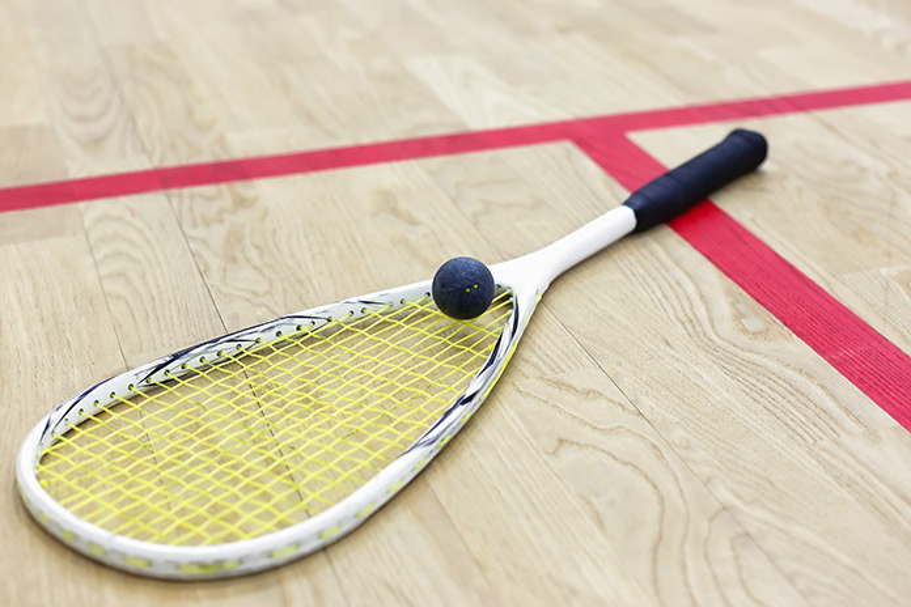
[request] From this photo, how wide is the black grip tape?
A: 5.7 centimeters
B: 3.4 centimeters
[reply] B
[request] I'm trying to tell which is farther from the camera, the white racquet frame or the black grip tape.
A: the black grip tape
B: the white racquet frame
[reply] A
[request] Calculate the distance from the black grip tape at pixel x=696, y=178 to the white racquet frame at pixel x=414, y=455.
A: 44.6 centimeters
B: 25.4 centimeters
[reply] A
